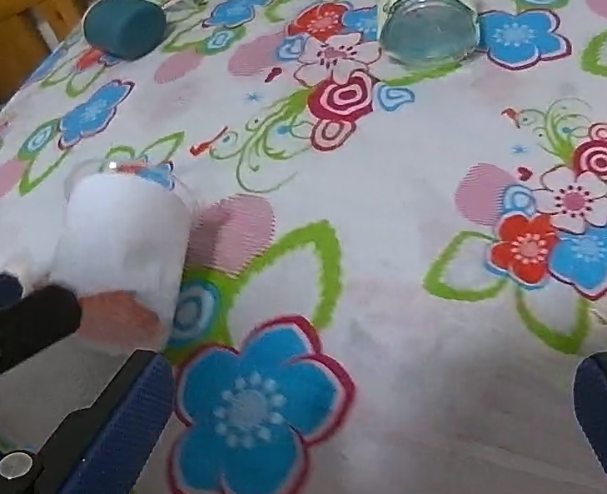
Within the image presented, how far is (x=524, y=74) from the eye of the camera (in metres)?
0.287

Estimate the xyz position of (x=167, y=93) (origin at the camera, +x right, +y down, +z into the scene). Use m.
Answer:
(-0.118, -0.128, 0.413)

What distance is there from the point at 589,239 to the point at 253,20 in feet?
1.223

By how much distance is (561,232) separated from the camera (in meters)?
0.212

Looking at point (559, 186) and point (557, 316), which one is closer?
point (557, 316)

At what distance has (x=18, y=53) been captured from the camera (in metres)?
0.949

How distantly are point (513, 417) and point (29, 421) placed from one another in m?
0.247

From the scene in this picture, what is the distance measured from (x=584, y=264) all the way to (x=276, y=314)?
14.2 cm

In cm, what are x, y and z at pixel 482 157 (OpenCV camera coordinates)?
(9.4, -4.7, 25.7)

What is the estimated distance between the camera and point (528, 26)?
31.9 centimetres

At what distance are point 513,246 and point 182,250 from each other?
0.155 metres

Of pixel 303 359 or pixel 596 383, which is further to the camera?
pixel 303 359

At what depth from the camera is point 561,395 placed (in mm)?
172

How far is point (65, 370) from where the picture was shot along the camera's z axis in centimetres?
26.2

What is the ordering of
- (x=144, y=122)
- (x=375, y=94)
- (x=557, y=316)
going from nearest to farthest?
(x=557, y=316) → (x=375, y=94) → (x=144, y=122)

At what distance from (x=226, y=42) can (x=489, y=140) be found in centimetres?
27.7

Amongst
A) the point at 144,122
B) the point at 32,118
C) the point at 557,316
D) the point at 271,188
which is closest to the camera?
the point at 557,316

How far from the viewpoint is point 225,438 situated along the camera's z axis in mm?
209

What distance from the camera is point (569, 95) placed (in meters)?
0.265

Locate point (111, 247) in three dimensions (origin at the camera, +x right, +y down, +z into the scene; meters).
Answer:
(-0.084, 0.001, 0.214)

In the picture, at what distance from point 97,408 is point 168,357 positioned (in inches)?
6.18

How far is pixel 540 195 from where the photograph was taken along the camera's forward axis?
0.754 ft

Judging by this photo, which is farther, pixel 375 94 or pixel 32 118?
pixel 32 118
